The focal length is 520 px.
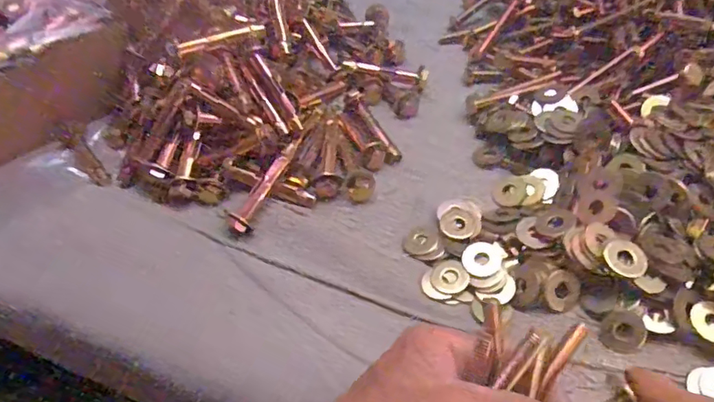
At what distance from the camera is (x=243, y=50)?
1.109 feet

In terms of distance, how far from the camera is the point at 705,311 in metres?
0.250

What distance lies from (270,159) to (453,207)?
11.7 centimetres

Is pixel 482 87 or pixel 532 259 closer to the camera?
pixel 532 259

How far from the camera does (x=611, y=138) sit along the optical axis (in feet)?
0.988

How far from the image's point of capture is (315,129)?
359mm

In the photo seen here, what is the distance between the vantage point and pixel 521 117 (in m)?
0.341

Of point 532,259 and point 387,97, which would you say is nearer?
point 532,259

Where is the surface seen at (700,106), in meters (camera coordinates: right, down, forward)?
(0.201, -0.056, 0.300)

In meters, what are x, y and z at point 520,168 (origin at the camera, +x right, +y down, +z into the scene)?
(0.104, -0.021, 0.330)

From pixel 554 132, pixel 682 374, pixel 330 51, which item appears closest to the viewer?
pixel 682 374

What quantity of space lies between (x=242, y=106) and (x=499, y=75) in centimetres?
19.0

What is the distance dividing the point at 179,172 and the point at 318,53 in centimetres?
14.1

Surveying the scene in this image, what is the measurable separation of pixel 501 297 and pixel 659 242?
85 mm

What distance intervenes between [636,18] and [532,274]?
0.675 feet

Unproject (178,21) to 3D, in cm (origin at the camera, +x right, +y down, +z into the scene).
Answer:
(-11.9, -11.9, 35.4)

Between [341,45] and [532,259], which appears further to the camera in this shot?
[341,45]

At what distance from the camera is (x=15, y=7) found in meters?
0.351

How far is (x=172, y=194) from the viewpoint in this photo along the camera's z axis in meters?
0.332

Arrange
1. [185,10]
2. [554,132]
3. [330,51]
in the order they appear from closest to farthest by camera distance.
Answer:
[554,132] → [185,10] → [330,51]

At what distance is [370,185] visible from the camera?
1.096 feet

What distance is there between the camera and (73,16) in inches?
14.06

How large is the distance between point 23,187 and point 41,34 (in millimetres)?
101
